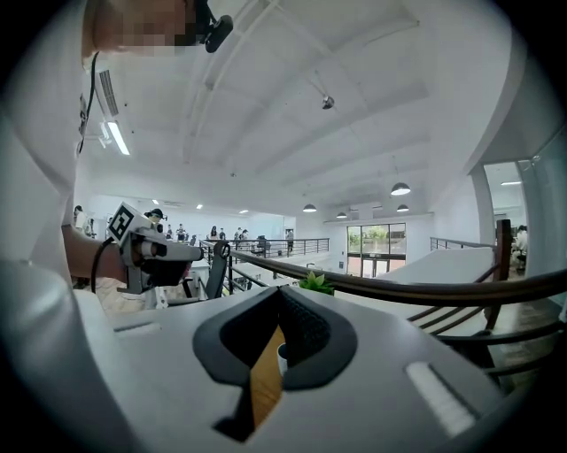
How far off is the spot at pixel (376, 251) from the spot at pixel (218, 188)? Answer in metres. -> 8.590 m
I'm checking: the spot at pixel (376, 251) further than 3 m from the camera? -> Yes
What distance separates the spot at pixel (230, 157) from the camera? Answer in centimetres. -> 420.1 cm
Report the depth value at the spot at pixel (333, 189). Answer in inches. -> 251.5 in
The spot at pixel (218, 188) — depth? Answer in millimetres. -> 4841 mm
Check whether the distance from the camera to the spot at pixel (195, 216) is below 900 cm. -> Yes
